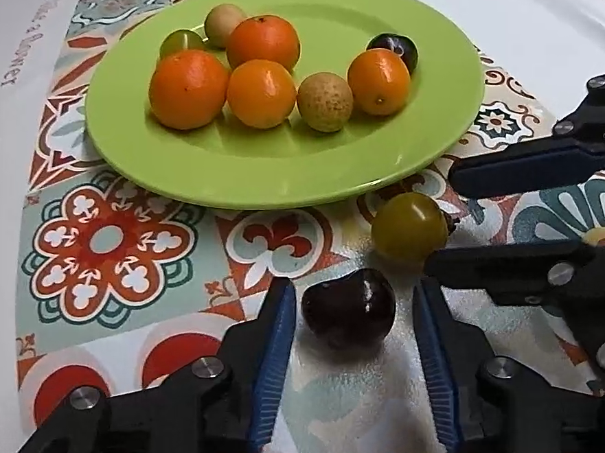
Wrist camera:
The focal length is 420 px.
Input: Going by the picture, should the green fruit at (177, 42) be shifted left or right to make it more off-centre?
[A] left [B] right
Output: [A] left
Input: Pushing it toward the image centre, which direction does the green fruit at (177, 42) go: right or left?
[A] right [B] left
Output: [A] right
